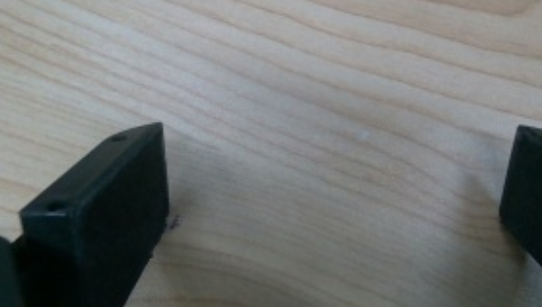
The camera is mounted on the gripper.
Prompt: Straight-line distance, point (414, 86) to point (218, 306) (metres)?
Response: It comes to 0.075 m.

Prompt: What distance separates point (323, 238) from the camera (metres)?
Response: Point (323, 238) sits about 0.099 m away.

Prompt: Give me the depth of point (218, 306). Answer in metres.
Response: 0.095 m.

